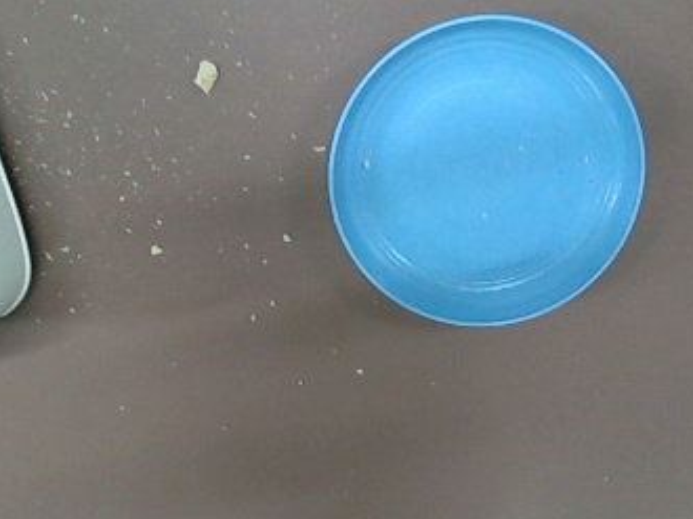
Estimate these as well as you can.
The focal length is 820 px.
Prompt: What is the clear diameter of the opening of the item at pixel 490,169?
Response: 7.4 inches.

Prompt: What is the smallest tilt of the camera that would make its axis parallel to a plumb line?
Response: 19°.

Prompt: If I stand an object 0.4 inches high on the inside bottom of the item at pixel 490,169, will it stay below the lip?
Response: Yes.

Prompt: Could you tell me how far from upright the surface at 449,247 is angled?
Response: 88°.

